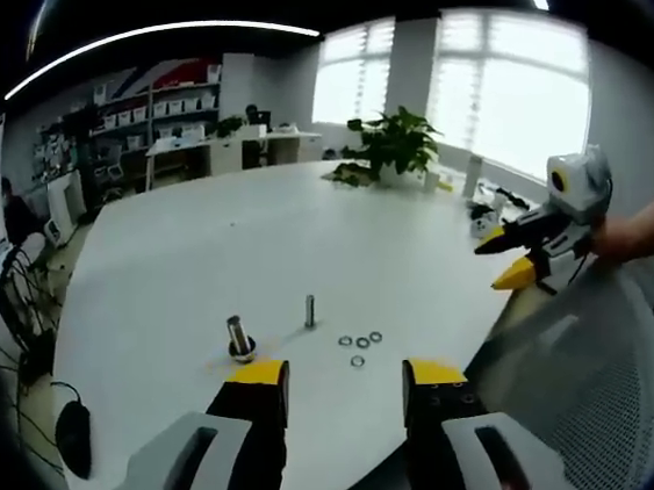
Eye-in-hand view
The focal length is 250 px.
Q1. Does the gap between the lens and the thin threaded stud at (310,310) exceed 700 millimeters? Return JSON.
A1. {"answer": false}

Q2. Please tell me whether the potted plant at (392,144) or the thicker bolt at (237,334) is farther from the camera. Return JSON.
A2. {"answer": "potted plant"}

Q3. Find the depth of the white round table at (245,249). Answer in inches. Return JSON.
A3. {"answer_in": 20.1}

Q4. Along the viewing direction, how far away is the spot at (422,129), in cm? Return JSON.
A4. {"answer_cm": 89.6}

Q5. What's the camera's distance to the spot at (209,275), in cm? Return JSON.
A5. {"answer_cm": 42.2}

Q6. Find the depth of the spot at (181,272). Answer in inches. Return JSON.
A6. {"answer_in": 16.6}

